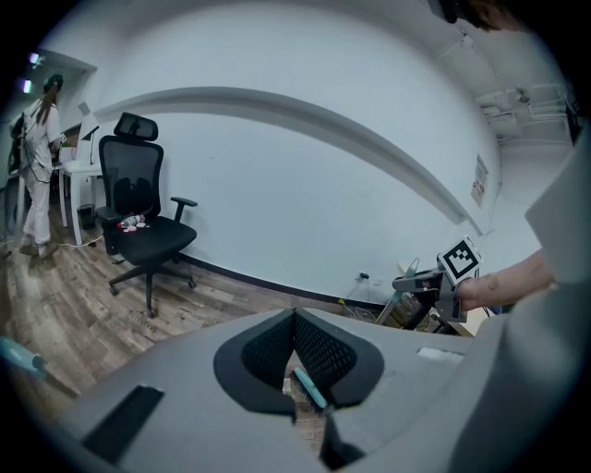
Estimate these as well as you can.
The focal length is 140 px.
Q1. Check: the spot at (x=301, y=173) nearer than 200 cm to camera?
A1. yes

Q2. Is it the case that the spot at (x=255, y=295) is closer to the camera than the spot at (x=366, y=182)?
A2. no

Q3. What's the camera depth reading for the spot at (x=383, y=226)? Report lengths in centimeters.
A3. About 110.1 cm from the camera.

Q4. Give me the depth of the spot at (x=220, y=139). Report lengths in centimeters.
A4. Maybe 84.4 cm.

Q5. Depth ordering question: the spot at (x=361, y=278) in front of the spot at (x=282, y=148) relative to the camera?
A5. no

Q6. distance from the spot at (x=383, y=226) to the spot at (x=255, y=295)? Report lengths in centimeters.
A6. Estimated: 127.0 cm.

